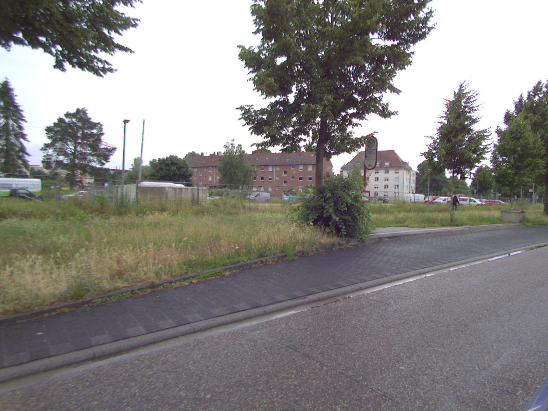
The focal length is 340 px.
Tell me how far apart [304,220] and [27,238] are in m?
7.00

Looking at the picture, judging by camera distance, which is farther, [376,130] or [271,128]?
[376,130]

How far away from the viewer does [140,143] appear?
125 feet

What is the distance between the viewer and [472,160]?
55.2ft

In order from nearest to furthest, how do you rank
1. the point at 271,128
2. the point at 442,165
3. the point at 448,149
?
the point at 271,128 → the point at 448,149 → the point at 442,165

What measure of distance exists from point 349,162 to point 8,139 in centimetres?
5992

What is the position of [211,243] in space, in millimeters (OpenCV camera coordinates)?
(-1328, 785, 7394)

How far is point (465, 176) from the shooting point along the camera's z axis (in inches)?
706

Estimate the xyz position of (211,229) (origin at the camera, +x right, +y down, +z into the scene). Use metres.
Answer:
(-1.71, 0.64, 9.44)

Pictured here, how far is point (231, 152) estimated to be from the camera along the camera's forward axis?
254 ft

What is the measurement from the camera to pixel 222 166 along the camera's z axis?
76466 millimetres

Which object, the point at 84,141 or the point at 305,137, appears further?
the point at 84,141

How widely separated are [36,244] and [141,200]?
35.0ft

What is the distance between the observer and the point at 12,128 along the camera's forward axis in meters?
59.8

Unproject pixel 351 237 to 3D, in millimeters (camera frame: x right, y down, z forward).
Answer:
(2405, 945, 10394)

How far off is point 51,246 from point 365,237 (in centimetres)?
815

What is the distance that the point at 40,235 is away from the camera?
888cm

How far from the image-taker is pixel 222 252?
7094 millimetres

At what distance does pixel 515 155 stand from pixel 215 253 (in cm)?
2493

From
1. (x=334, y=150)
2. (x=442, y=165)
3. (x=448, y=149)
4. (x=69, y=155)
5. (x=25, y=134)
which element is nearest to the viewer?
(x=334, y=150)

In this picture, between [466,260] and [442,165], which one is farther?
[442,165]

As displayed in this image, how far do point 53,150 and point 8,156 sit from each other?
10.3 meters

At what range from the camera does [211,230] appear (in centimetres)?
944
